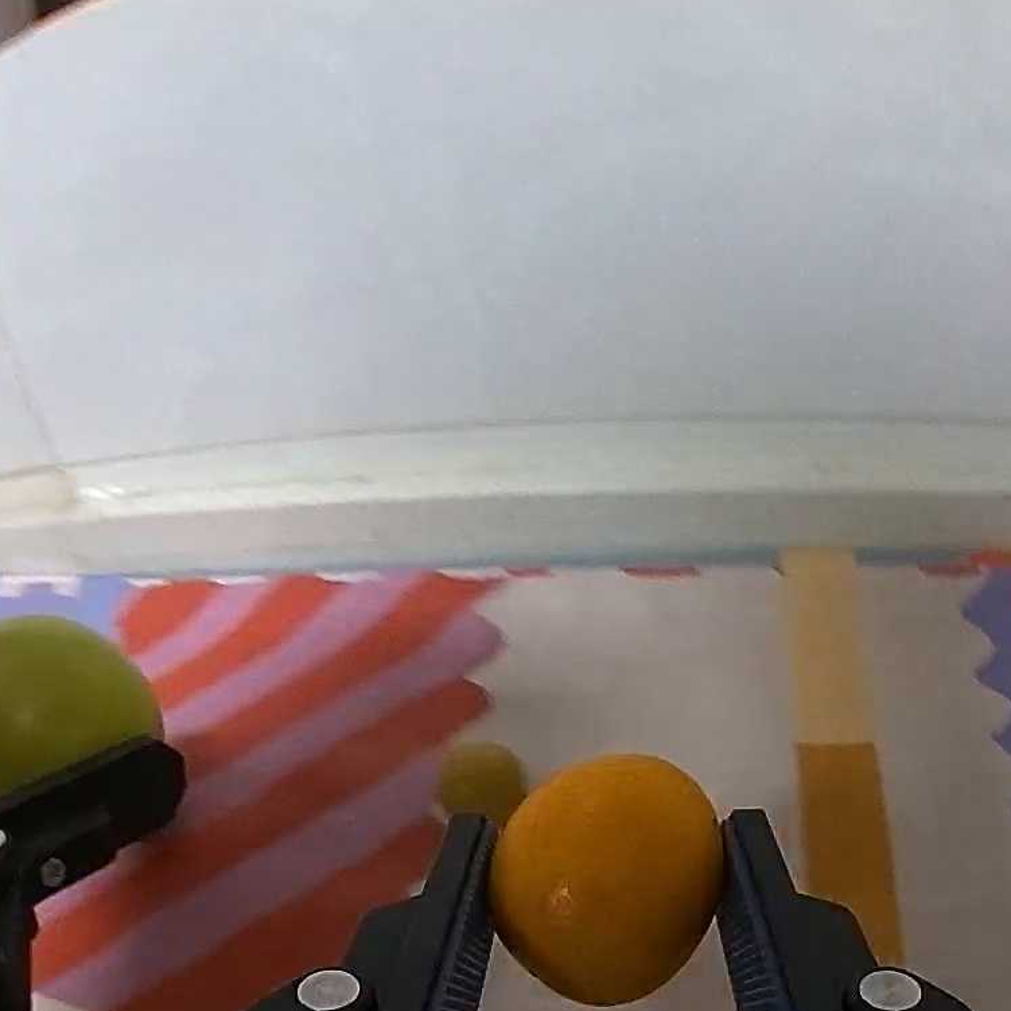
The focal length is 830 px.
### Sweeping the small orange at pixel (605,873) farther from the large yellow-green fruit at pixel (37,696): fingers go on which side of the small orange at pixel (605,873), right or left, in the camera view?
Left.

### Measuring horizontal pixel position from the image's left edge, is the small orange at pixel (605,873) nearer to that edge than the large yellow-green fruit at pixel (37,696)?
No.

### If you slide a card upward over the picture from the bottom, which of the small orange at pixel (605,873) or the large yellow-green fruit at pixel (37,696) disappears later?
The large yellow-green fruit.

